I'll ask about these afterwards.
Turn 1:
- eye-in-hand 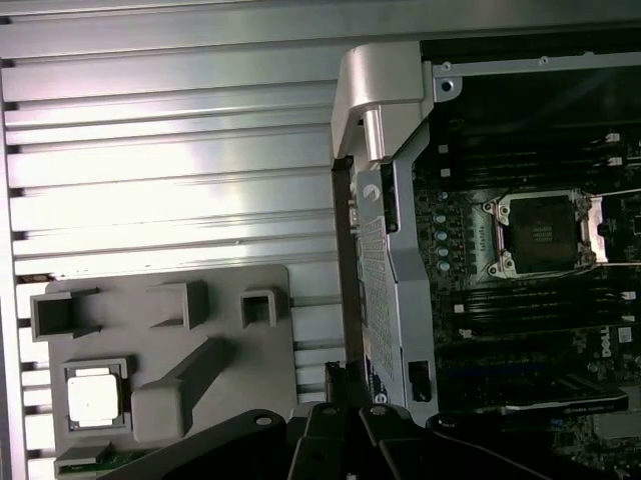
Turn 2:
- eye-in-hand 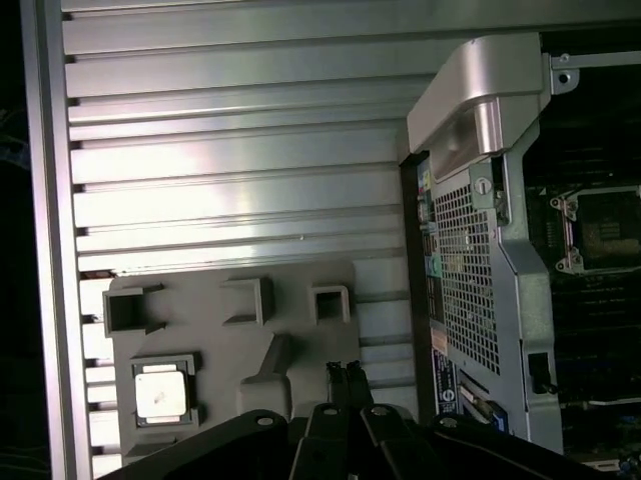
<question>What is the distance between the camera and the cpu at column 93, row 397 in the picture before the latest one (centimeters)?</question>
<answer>33.7</answer>
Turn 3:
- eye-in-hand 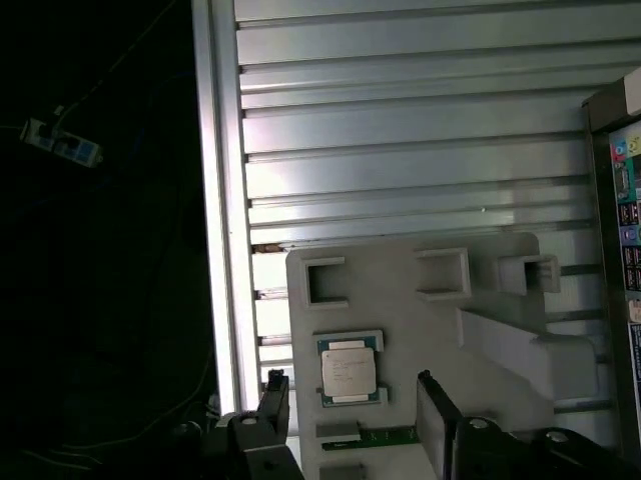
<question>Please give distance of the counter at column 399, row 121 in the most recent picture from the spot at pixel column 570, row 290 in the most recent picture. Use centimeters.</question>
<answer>20.9</answer>
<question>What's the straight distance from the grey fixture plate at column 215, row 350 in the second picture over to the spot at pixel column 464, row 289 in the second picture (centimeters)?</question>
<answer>21.8</answer>
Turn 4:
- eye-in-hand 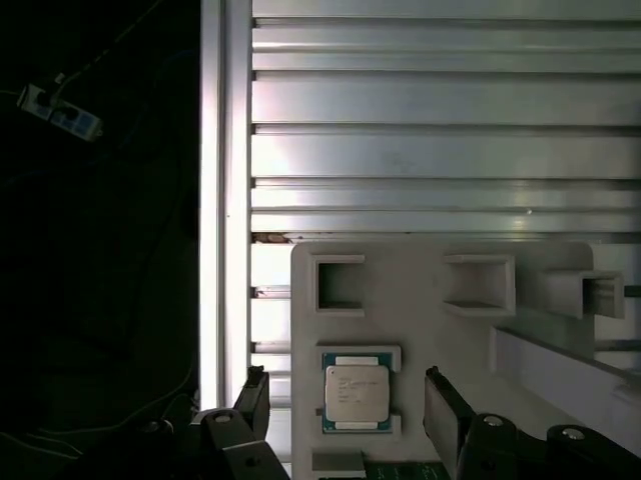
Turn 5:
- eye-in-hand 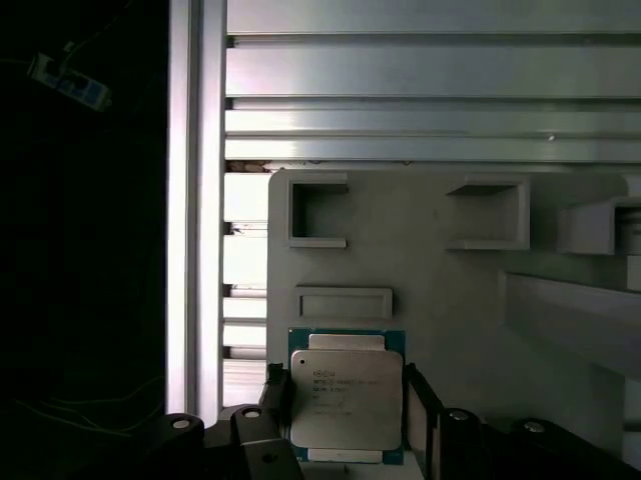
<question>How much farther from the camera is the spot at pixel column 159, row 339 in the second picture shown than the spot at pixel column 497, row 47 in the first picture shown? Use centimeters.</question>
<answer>15.5</answer>
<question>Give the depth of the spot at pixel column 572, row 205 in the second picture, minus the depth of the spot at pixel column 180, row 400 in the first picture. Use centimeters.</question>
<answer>12.3</answer>
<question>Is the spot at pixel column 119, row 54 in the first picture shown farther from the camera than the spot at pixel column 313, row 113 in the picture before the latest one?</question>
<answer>yes</answer>
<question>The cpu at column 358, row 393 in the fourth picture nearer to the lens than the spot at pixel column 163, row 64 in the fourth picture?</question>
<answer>yes</answer>
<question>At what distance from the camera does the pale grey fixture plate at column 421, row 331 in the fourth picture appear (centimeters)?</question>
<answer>28.1</answer>
